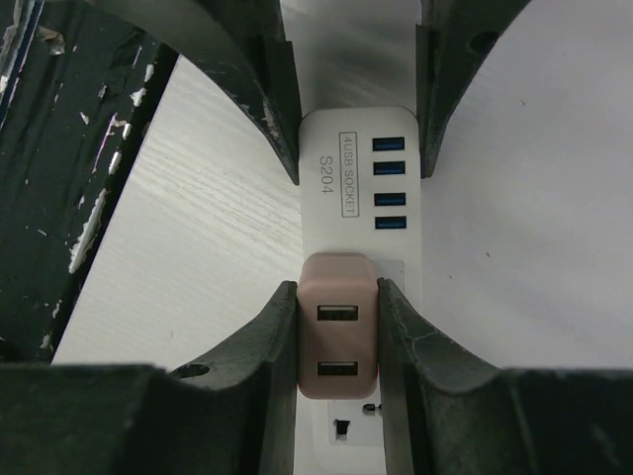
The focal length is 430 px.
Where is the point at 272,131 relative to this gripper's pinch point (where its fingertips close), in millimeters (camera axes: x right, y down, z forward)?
(-24, -55, 6)

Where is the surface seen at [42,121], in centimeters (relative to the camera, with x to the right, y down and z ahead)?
(-13.3, -5.7, 21.6)

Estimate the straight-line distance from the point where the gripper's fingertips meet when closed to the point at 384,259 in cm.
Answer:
3.1

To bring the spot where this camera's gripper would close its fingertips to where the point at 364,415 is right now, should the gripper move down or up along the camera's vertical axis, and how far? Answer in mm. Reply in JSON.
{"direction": "down", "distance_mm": 57}

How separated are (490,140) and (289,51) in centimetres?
9.7

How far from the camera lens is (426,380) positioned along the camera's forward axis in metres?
0.06

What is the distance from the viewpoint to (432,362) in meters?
0.08

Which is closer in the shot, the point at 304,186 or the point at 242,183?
the point at 304,186

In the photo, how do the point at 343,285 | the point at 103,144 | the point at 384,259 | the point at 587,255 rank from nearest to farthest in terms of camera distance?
the point at 343,285, the point at 384,259, the point at 587,255, the point at 103,144

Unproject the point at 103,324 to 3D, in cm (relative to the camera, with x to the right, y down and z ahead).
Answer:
(-11.0, 4.5, 22.8)

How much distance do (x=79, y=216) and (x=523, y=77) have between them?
222 mm

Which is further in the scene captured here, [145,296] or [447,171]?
[145,296]

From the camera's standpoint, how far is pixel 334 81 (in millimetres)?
196

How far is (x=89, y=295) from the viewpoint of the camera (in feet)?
0.74

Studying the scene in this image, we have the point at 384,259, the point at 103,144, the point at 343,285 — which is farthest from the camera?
the point at 103,144

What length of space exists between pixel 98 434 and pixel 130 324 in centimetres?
21.2

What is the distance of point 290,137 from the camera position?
16.2 centimetres

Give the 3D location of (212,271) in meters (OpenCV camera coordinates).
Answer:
(-0.051, 0.017, 0.217)

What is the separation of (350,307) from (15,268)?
191mm

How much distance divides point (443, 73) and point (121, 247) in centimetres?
17.5

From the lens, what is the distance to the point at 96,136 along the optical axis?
21.3cm

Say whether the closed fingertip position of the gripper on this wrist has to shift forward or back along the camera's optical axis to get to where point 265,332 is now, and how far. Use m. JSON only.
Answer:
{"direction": "back", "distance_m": 0.053}

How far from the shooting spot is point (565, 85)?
18.3 cm

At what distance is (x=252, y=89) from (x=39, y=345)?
0.626ft

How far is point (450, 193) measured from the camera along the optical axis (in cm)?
19.6

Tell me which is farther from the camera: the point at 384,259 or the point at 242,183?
the point at 242,183

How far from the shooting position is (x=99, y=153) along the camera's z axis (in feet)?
0.70
